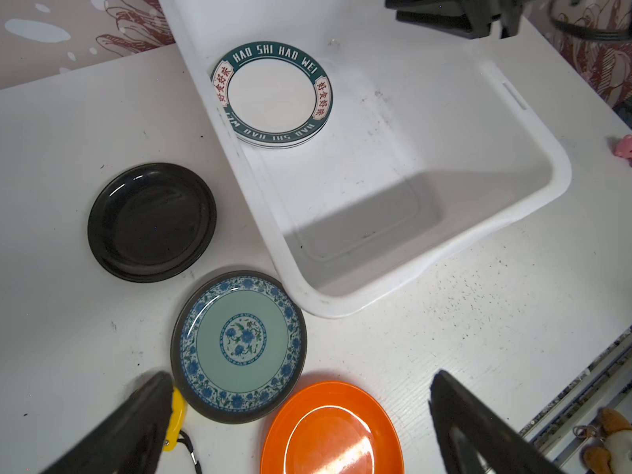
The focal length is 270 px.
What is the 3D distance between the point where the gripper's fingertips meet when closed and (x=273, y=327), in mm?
240

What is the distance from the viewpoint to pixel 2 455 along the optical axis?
248mm

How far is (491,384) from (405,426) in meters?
0.125

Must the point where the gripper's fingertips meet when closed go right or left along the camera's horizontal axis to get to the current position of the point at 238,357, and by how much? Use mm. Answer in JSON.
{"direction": "left", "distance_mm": 85}

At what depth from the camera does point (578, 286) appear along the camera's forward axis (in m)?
0.417

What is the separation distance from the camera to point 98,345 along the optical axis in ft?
0.948

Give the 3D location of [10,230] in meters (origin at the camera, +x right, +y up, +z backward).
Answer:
(-0.378, 0.007, -0.306)

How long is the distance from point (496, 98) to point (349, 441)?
1.284ft

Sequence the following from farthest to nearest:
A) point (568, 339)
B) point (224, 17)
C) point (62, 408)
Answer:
point (568, 339) > point (224, 17) > point (62, 408)

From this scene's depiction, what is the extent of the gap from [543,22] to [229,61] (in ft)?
2.388

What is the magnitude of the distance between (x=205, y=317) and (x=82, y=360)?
0.446 ft

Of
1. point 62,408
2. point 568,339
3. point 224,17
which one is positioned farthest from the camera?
point 568,339

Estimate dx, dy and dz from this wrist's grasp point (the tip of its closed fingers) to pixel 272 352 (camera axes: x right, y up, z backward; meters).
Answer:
(-0.046, -0.079, -0.221)

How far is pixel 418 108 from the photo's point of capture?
1.298ft

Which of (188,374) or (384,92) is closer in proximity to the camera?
(188,374)

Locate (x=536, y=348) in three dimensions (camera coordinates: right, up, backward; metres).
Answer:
(0.293, -0.139, -0.378)

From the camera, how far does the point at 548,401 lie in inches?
14.22

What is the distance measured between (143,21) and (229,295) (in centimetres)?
42.8

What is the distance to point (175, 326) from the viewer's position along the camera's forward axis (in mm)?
292

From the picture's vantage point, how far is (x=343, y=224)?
1.247 feet

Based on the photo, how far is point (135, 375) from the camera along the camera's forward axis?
0.287m

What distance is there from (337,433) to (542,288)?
0.346m

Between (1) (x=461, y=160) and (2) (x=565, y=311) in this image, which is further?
(2) (x=565, y=311)

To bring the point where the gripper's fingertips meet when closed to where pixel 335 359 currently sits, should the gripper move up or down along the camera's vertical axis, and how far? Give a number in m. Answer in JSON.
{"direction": "down", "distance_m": 0.090}

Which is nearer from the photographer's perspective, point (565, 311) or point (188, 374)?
point (188, 374)

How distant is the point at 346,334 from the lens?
1.117 feet

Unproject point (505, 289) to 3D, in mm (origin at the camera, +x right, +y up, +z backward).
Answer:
(265, -69, -395)
